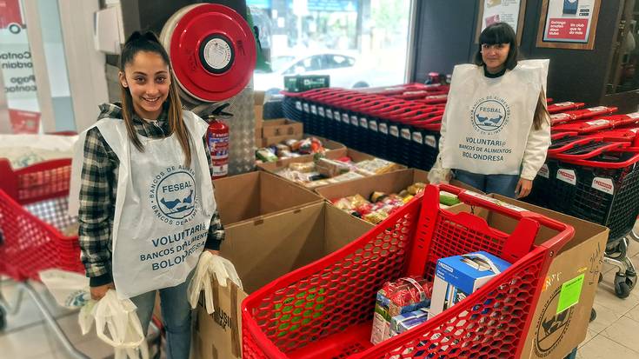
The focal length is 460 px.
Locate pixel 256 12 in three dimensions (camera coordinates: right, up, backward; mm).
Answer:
(-532, 1399, -3838)

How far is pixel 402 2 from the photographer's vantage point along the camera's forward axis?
5.27 m

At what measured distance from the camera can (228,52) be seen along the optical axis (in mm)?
2014

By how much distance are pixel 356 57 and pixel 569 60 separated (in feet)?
8.69

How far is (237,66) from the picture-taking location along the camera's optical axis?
6.79 feet

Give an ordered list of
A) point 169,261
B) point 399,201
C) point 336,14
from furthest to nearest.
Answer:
1. point 336,14
2. point 399,201
3. point 169,261

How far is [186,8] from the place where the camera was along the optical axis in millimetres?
1951

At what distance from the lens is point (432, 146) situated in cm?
290

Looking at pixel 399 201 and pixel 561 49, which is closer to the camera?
pixel 399 201

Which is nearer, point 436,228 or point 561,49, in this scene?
point 436,228

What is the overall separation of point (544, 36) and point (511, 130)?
179 cm

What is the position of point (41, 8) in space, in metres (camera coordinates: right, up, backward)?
(-1.77, 1.09, -2.91)

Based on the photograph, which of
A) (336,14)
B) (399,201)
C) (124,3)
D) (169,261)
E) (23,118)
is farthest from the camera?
(336,14)

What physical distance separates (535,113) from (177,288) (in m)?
1.79

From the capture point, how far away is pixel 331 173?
110 inches

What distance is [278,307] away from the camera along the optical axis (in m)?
1.30

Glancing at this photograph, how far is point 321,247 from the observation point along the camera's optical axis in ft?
7.41

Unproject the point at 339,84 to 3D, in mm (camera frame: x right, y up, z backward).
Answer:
(241, 1142, -5520)

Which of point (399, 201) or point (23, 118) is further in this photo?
point (23, 118)

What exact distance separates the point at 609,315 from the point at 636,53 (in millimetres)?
2226

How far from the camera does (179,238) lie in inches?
57.4

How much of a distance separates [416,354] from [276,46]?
161 inches

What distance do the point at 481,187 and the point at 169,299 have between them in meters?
1.67
